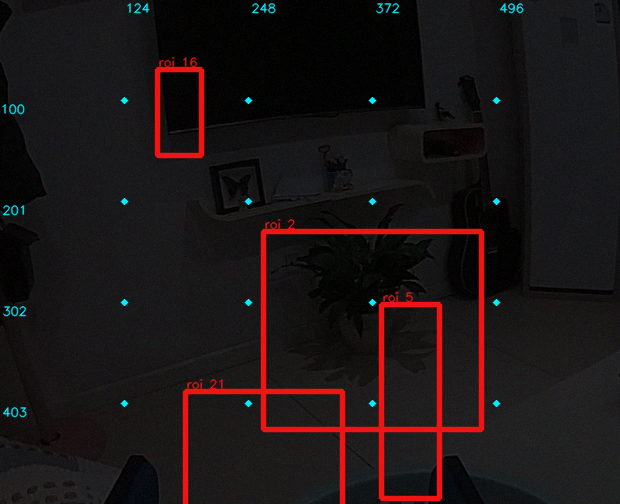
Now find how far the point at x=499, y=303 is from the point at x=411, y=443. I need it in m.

roughly 1.12 metres

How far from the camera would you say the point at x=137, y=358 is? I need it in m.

Roughly 1.87 metres from the viewpoint.

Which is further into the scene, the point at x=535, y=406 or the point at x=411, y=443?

Farther: the point at x=411, y=443

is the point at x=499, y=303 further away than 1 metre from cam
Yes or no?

Yes.

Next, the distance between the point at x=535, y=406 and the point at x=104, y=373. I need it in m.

Straight line: 1.48 metres.

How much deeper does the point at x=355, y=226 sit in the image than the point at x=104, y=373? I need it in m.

By about 0.36 metres.

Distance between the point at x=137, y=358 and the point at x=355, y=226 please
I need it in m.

That's roughly 0.99 metres.

